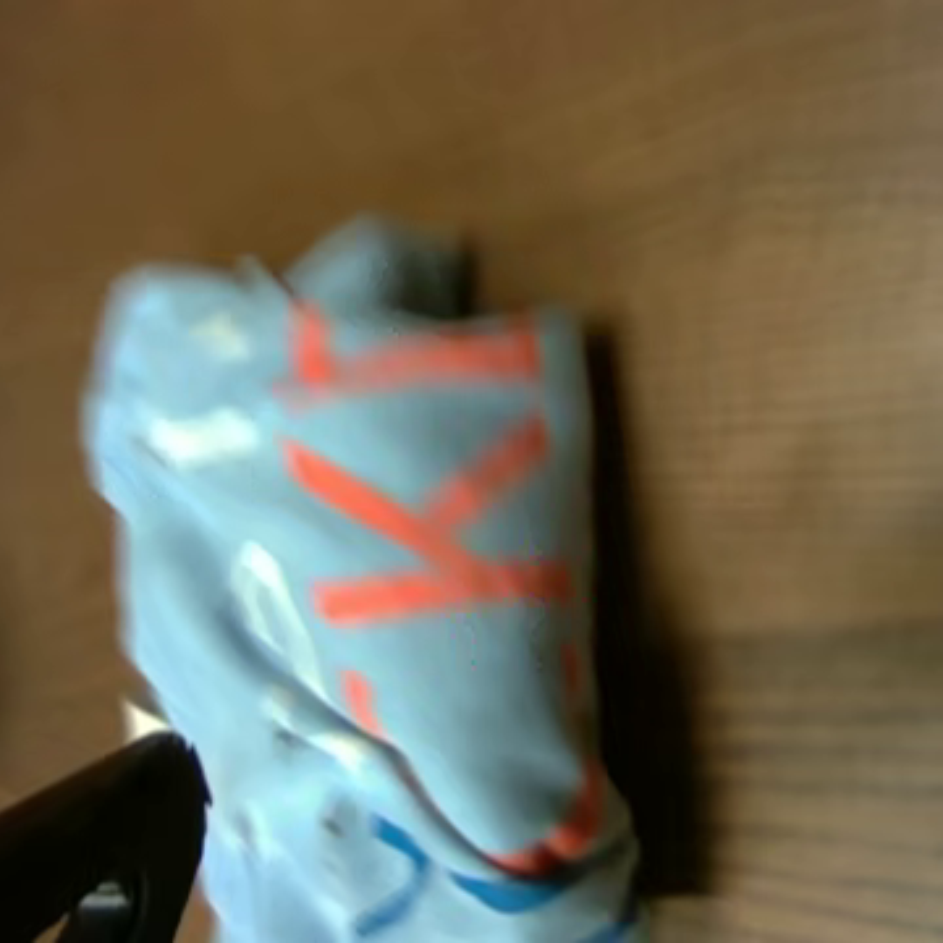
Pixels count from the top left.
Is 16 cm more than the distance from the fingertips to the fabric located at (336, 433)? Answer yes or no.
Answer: yes
